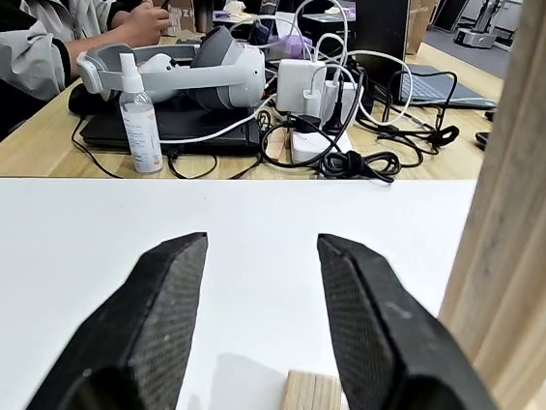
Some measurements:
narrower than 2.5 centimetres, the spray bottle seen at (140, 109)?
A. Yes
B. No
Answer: B.
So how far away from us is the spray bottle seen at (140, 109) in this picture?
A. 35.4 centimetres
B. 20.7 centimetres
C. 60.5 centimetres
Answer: A.
